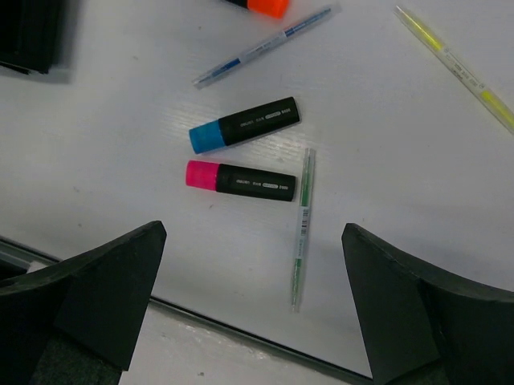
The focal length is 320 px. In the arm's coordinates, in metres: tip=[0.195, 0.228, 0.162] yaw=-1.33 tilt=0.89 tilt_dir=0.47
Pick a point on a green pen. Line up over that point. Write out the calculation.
Green pen: pixel (302, 227)
Going straight down, the gripper lands at: (301, 210)
Offset right in the image ≈ 0.001 m
Offset up in the image ≈ -0.016 m
Image right, in the arm's axes = (cos(yaw), sin(yaw)) = (cos(-1.33), sin(-1.33)) = (0.238, -0.971)
Image up, in the arm's axes = (-sin(yaw), cos(yaw)) = (0.971, 0.238)
Move = offset right · image right + offset up · image up = 0.001 · (0.238, -0.971) + (-0.016) · (0.971, 0.238) = (-0.015, -0.005) m
Target = tip + move = (0.195, 0.228) + (-0.015, -0.005) = (0.180, 0.223) m
Length of the move = √((-0.015)² + (-0.005)²) = 0.016 m
Lined up to begin with (within 0.02 m)? 0.016 < 0.02, so yes
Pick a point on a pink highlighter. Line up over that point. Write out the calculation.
Pink highlighter: pixel (241, 180)
Going straight down, the gripper lands at: (301, 210)
Offset right in the image ≈ -0.053 m
Offset up in the image ≈ 0.026 m
Image right, in the arm's axes = (cos(yaw), sin(yaw)) = (cos(-1.33), sin(-1.33)) = (0.238, -0.971)
Image up, in the arm's axes = (-sin(yaw), cos(yaw)) = (0.971, 0.238)
Move = offset right · image right + offset up · image up = -0.053 · (0.238, -0.971) + 0.026 · (0.971, 0.238) = (0.013, 0.058) m
Target = tip + move = (0.195, 0.228) + (0.013, 0.058) = (0.208, 0.286) m
Length of the move = √(0.013² + 0.058²) = 0.059 m
Lined up to begin with (within 0.02 m)? 0.059 ≥ 0.02, so no
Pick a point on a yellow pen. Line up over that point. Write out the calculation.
Yellow pen: pixel (458, 68)
Going straight down, the gripper lands at: (301, 210)
Offset right in the image ≈ 0.129 m
Offset up in the image ≈ 0.120 m
Image right, in the arm's axes = (cos(yaw), sin(yaw)) = (cos(-1.33), sin(-1.33)) = (0.238, -0.971)
Image up, in the arm's axes = (-sin(yaw), cos(yaw)) = (0.971, 0.238)
Move = offset right · image right + offset up · image up = 0.129 · (0.238, -0.971) + 0.120 · (0.971, 0.238) = (0.147, -0.097) m
Target = tip + move = (0.195, 0.228) + (0.147, -0.097) = (0.342, 0.131) m
Length of the move = √(0.147² + (-0.097)²) = 0.176 m
Lined up to begin with (within 0.02 m)? 0.176 ≥ 0.02, so no
